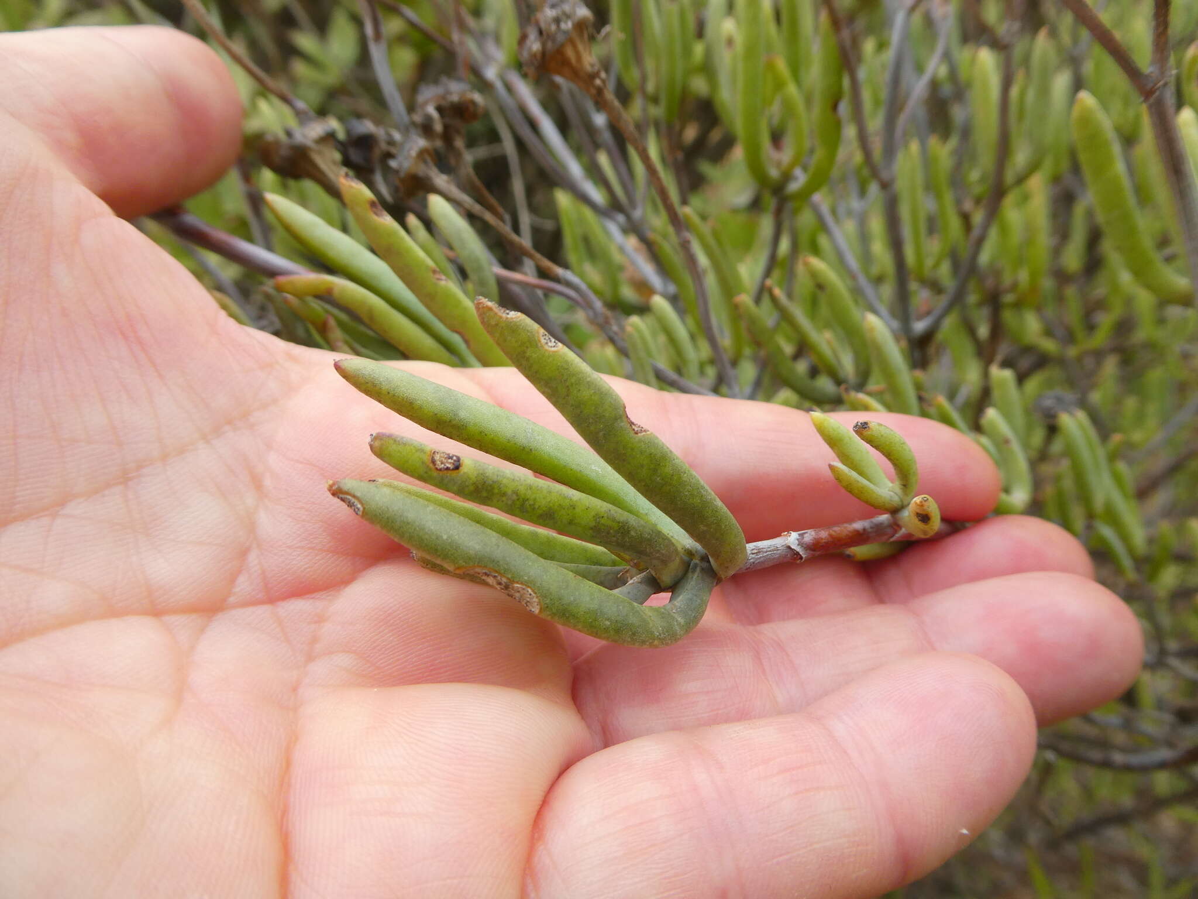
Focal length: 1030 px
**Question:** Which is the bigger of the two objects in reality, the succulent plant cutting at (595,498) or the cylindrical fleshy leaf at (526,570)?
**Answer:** the succulent plant cutting

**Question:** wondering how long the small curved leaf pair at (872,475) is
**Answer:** 2.3 centimeters

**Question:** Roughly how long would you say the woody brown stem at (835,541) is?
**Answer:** 3.2 centimeters

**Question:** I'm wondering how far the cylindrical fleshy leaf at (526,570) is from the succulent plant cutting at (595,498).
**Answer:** 1.4 centimeters

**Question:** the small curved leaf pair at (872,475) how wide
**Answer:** 1.0 centimeters

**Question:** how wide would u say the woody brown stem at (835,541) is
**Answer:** 0.4 centimeters

